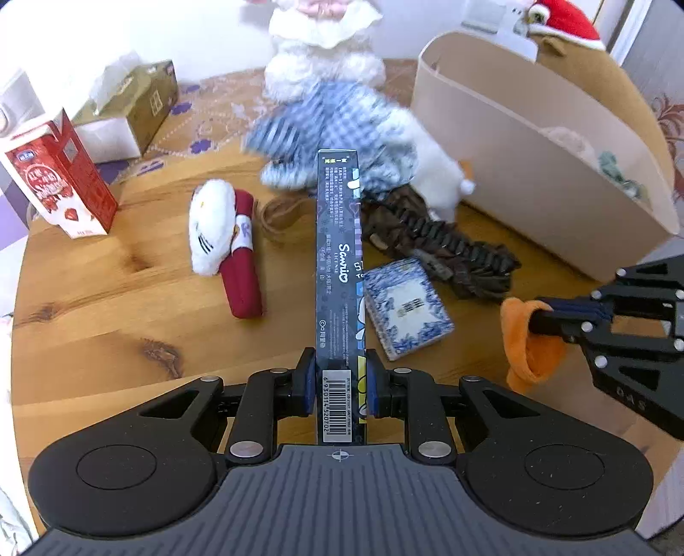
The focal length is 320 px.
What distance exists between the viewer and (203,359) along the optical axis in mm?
206

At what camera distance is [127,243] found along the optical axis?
0.796ft

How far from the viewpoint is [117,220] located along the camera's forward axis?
0.831 ft

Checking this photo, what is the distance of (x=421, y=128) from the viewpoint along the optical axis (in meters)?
0.232

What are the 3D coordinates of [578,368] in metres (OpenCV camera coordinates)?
(0.215, 0.080, 0.222)

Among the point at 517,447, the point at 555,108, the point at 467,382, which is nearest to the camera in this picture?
the point at 517,447

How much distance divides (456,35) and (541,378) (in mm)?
368

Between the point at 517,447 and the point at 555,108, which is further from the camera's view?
the point at 555,108

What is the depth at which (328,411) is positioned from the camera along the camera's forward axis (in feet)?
0.410

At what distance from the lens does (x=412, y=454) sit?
6.1cm

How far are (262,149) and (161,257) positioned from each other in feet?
0.417

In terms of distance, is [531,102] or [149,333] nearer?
[149,333]

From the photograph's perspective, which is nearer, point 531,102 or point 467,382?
point 467,382

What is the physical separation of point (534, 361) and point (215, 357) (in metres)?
0.217

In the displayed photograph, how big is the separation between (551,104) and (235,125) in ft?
1.298

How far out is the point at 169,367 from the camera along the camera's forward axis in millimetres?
200

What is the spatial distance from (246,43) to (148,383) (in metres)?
0.452

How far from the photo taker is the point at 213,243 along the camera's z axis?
204 mm

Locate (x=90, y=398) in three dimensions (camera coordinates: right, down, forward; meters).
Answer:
(-0.194, 0.092, 0.178)

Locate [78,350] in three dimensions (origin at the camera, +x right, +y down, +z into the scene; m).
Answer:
(-0.218, 0.058, 0.193)

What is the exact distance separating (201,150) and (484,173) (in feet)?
0.934

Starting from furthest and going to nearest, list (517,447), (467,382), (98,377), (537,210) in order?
(537,210) → (98,377) → (467,382) → (517,447)

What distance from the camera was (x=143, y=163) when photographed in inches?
11.42
